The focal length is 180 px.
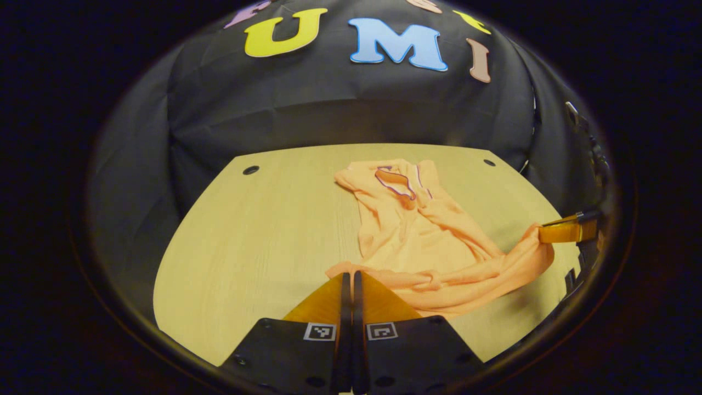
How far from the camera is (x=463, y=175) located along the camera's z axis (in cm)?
43.9

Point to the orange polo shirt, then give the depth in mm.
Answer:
[417,231], 279 mm

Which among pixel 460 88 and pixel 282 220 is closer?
pixel 282 220

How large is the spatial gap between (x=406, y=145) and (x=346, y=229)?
479 millimetres

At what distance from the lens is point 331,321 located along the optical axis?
7.6 centimetres

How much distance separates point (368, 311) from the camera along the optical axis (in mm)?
86

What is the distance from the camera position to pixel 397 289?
187 millimetres

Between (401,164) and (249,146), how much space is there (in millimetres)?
600

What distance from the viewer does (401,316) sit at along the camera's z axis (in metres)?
0.078

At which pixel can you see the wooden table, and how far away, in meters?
(257, 236), 0.294 meters

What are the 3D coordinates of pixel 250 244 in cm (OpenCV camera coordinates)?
(-18.5, 9.1, 27.5)

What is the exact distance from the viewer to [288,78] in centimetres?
43.9

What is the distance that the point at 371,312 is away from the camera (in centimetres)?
8.5

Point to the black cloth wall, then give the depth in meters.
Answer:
[328,105], 0.521 meters

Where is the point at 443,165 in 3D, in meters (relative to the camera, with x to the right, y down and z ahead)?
(0.287, -0.125, 0.484)

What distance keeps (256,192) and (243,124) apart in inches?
15.46

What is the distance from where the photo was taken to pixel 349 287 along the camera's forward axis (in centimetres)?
11.6

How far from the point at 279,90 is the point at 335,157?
1.203 feet

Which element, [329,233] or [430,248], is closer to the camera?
[430,248]

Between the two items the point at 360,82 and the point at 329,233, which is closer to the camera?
the point at 329,233
